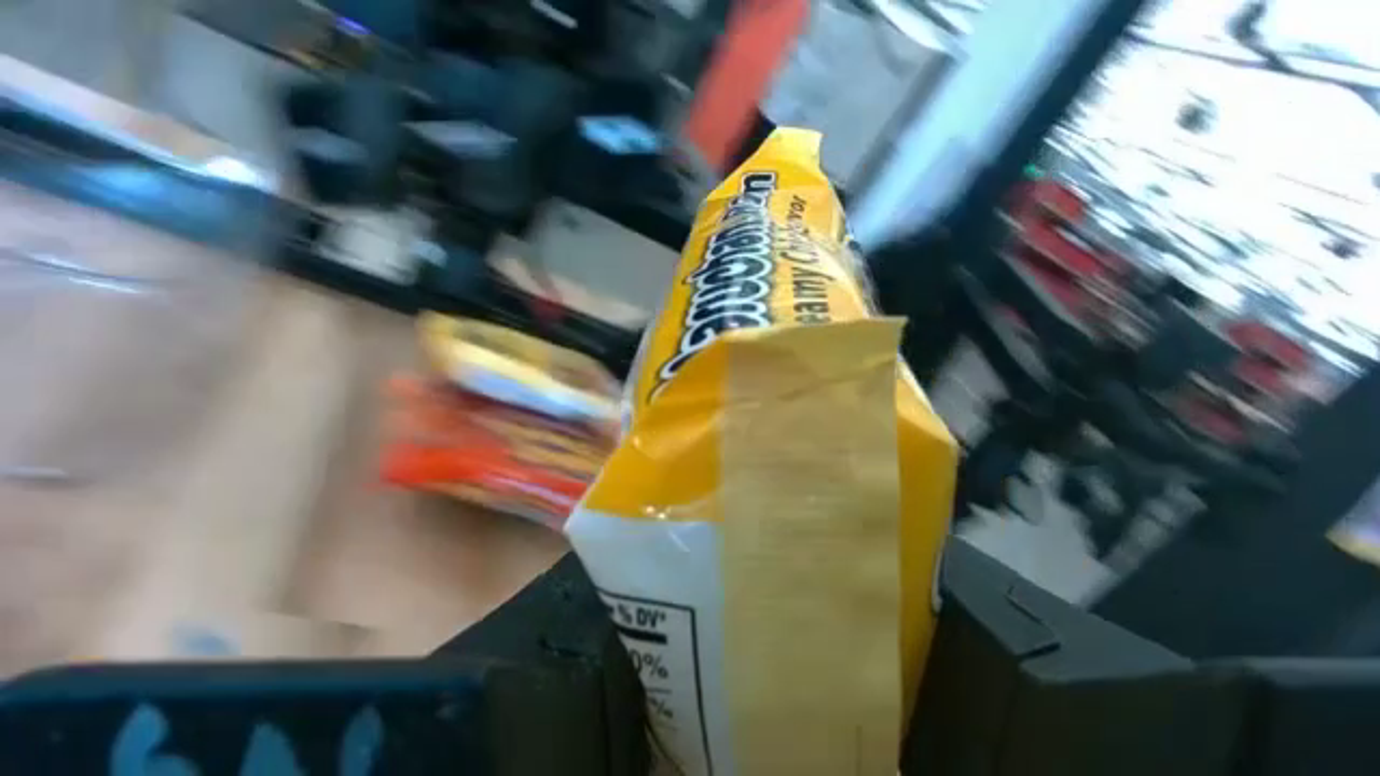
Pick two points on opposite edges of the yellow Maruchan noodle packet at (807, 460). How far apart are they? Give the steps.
Physical size ≈ 3.2 cm
Opposite edges: (624, 434), (951, 481)
Apparent size = √((951 - 624)² + (481 - 434)²) = 330 px
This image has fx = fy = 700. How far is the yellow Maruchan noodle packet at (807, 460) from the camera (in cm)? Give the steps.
Distance = focal length · physical size / apparent size = 700 · 3.2 / 330 = 6.8 cm
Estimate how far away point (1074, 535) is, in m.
0.72
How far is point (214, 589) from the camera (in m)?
0.28
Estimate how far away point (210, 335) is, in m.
0.39
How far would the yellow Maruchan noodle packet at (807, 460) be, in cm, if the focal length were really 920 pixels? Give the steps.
Distance = focal length · physical size / apparent size = 920 · 3.2 / 330 = 8.9 cm
